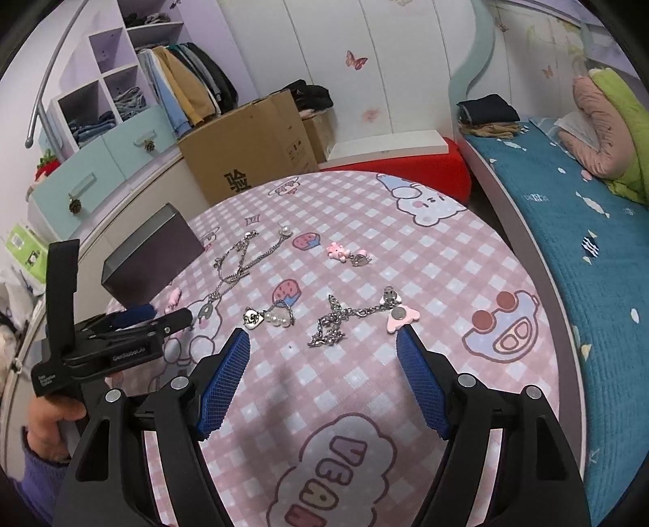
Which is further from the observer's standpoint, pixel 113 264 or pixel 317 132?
pixel 317 132

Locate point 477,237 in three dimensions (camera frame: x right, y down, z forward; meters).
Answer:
(0.137, -0.028, 0.187)

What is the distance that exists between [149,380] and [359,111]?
154.5cm

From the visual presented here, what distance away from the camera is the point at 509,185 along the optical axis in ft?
2.138

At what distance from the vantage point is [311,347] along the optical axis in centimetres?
17.0

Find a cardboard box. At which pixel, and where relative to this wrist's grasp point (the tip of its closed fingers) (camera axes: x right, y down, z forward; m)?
(252, 142), offset (-0.247, -0.499, 0.673)

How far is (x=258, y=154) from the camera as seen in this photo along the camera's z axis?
83.8cm

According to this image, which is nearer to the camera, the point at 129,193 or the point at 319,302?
the point at 319,302

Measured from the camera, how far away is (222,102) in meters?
1.111

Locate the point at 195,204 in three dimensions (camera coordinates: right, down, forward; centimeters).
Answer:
(-56.1, -29.8, 100.7)

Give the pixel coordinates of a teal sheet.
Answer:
[568, 227]

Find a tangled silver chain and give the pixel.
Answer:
[329, 328]

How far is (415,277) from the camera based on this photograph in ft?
0.600

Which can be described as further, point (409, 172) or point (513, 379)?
point (409, 172)

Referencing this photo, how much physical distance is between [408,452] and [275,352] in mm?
114

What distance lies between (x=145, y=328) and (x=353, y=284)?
0.555 ft

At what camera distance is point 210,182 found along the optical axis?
972 millimetres

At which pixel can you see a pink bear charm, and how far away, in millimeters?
(345, 253), 218 millimeters

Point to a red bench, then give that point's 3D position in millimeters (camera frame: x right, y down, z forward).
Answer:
[406,166], at (423, -508, 1109)

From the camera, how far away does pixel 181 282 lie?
280 mm

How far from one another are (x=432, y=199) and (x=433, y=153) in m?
1.054

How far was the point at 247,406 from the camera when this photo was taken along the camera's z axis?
0.150 m
